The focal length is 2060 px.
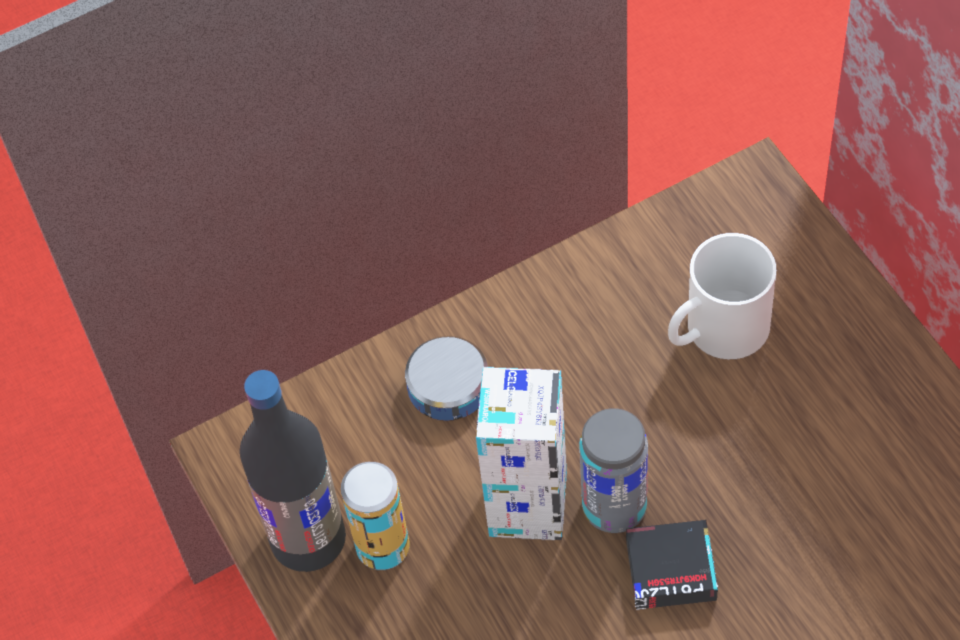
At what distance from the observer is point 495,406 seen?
187.5cm

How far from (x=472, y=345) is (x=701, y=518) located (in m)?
0.294

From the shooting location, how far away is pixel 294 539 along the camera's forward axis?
196.4cm

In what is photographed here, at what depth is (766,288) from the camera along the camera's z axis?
80.34 inches

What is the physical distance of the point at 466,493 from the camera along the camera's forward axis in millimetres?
2060

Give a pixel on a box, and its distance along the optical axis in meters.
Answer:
(522,452), 1.876 meters

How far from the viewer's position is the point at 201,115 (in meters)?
2.258

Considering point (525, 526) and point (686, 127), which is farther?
point (686, 127)

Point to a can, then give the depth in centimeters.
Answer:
(375, 515), 191.7 centimeters

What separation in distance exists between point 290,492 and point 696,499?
1.374 feet

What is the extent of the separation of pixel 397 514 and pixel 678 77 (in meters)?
1.718

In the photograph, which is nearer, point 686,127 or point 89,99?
point 89,99

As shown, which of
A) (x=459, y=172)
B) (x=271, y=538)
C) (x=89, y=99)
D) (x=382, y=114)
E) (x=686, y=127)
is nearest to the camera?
(x=271, y=538)

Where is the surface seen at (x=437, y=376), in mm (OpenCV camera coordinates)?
(-43, 57, 2093)

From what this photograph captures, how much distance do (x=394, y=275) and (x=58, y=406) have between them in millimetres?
792

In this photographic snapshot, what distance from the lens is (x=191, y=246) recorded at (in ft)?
7.965

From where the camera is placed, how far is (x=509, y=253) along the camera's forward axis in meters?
2.803

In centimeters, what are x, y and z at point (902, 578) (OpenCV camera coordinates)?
(40.6, 24.9, 198.2)

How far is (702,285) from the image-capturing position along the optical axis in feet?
7.007
